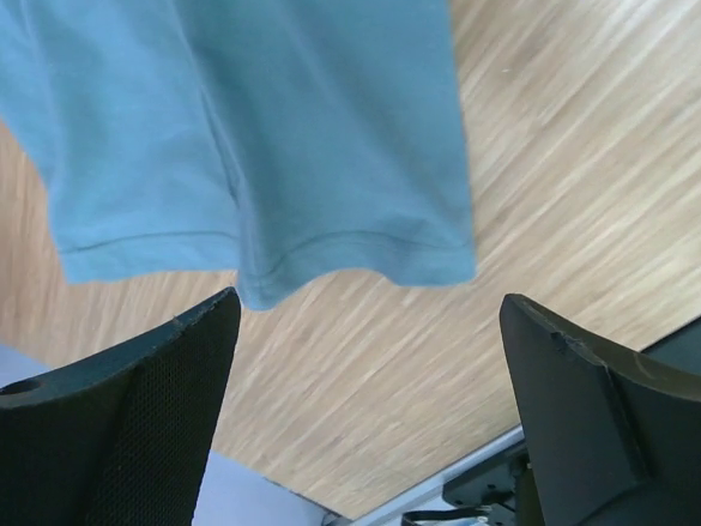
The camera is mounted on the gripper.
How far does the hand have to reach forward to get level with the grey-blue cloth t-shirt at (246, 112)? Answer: About 106 millimetres.
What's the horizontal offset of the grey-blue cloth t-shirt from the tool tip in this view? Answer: Left 61 millimetres.
